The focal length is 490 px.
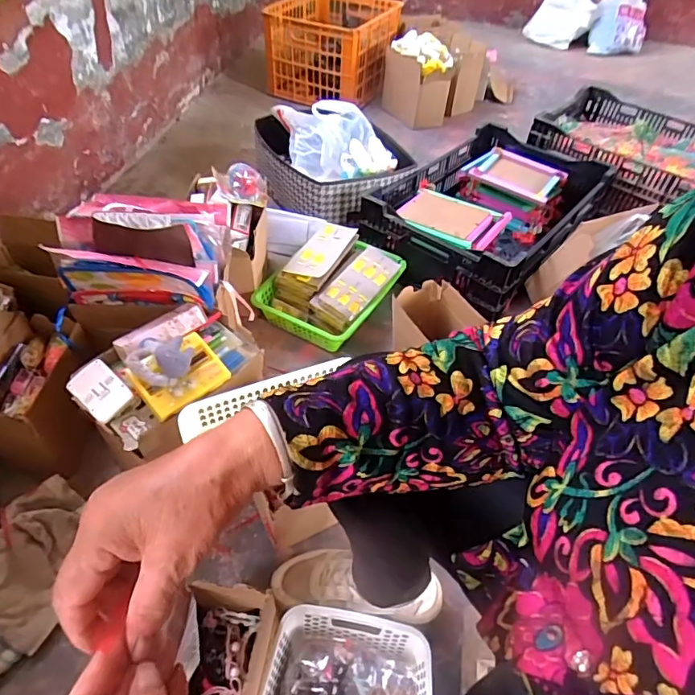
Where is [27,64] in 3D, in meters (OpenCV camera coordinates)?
(-0.739, -0.653, 1.130)

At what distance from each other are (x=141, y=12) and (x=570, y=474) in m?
1.906

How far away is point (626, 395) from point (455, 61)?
1.952 metres

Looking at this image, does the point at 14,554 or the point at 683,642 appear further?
the point at 14,554

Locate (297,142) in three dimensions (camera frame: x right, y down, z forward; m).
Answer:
(-0.142, -0.580, 1.386)

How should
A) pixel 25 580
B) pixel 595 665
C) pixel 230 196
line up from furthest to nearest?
pixel 230 196, pixel 25 580, pixel 595 665

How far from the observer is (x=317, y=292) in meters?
1.044

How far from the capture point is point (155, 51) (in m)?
1.696

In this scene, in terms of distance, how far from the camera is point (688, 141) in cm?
147.6

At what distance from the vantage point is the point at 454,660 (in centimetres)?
67.9

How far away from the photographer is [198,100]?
6.624 ft

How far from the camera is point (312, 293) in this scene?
3.462 ft

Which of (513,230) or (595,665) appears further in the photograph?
(513,230)

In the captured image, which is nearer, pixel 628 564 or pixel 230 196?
pixel 628 564

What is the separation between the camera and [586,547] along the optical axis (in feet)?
0.788

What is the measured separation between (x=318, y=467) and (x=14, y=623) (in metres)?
0.632

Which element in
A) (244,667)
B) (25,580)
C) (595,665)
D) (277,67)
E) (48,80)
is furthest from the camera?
(277,67)

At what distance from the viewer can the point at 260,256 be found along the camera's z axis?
3.419 feet

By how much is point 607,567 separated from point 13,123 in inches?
54.61

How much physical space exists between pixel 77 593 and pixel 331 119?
132.4 centimetres

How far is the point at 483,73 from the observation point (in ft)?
6.756

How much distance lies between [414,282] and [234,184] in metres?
0.487

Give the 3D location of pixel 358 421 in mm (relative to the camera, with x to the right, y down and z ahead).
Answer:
(7, 46, 303)
